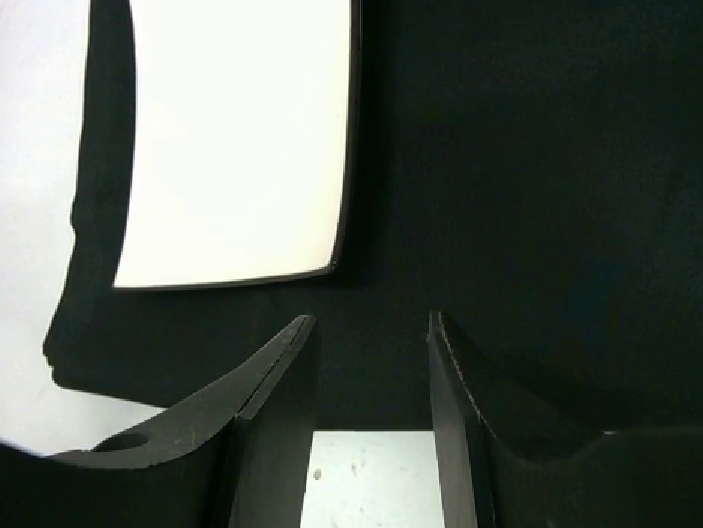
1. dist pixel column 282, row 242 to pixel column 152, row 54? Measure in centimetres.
Estimated: 19.0 cm.
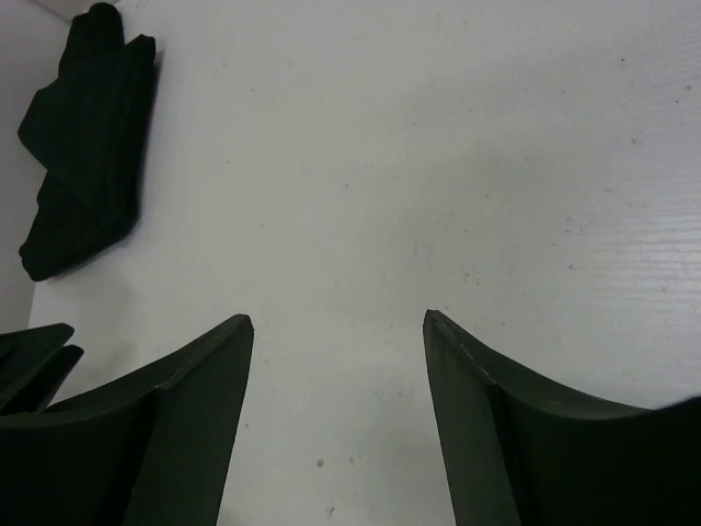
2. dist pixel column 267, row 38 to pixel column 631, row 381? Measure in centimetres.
Estimated: 35.4 cm.
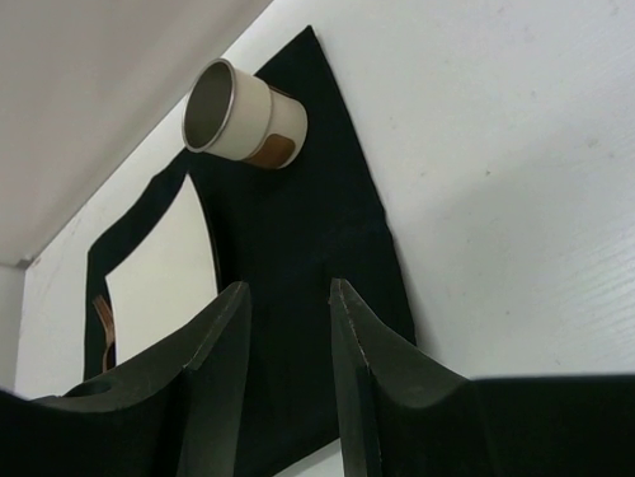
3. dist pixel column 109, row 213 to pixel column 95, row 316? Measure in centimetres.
Estimated: 15.3 cm.
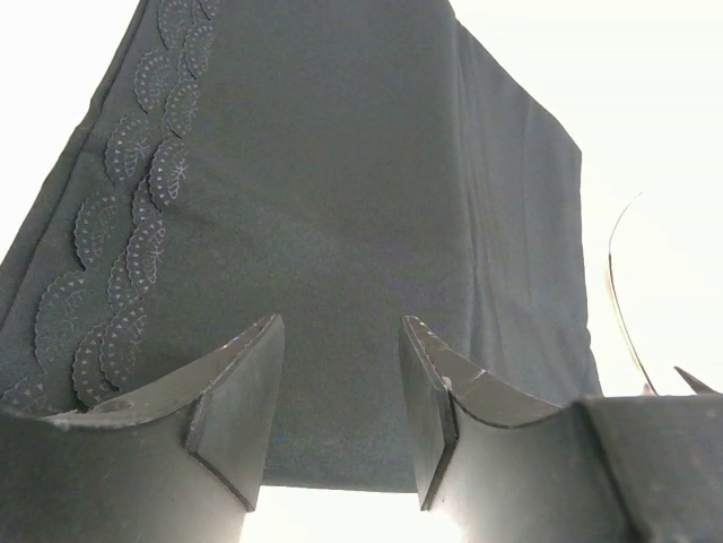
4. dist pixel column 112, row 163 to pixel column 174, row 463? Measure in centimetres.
Estimated: 15.6 cm.
